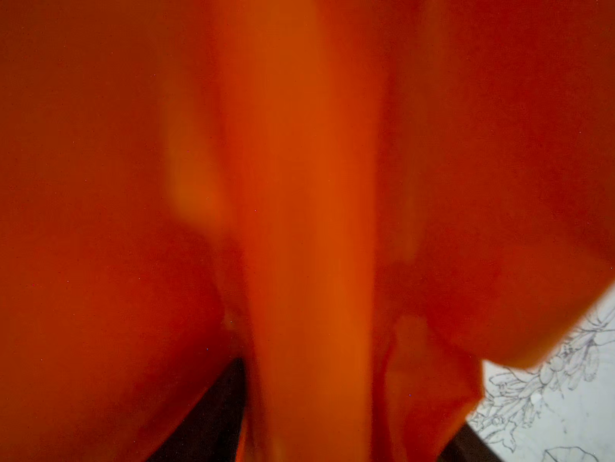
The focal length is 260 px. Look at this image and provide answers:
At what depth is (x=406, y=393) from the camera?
82mm

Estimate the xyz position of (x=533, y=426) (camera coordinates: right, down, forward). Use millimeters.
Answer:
(108, 87, 119)

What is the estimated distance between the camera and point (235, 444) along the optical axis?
0.268 feet

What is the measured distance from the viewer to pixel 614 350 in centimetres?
11.7

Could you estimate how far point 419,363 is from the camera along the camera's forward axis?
0.090 metres

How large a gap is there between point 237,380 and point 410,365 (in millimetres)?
58

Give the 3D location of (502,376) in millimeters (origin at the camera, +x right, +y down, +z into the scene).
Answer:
(88, 61, 113)

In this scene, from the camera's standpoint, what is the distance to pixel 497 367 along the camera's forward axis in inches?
4.39

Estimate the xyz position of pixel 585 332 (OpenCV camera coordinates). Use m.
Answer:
(0.128, 0.043, 0.113)

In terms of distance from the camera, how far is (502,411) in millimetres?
116

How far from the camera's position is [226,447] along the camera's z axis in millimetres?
77

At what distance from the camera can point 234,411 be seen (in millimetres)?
82

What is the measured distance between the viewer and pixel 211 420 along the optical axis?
0.070 m
